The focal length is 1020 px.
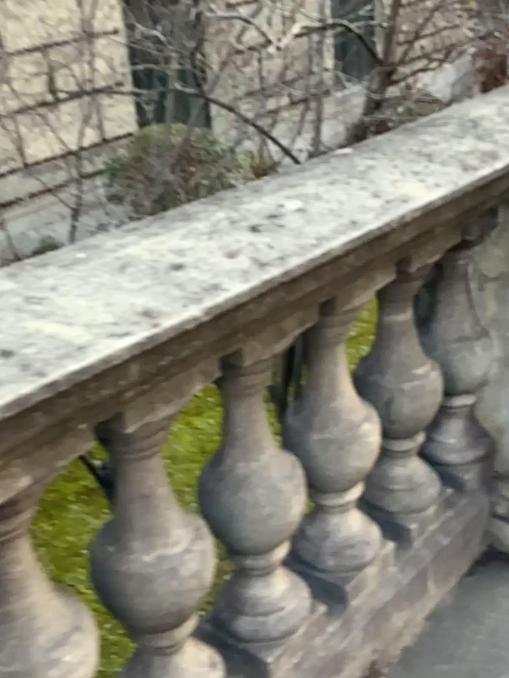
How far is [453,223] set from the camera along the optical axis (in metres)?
1.92

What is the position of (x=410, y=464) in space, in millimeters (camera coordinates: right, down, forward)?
(338, 272, 2195)

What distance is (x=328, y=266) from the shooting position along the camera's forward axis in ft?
5.23

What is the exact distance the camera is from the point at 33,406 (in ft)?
3.81

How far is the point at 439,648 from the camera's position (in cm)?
221

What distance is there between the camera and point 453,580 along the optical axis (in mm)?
2377

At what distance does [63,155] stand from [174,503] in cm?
105

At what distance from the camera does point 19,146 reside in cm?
256

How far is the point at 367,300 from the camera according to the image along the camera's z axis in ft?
6.67

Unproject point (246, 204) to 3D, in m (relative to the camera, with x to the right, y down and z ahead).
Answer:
(-0.01, -0.22, 1.70)

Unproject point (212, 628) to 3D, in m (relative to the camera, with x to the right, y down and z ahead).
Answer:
(-0.08, 0.53, 1.86)

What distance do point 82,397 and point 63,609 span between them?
0.38 meters

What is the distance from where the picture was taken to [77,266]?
56.1 inches

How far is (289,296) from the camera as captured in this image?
159 cm
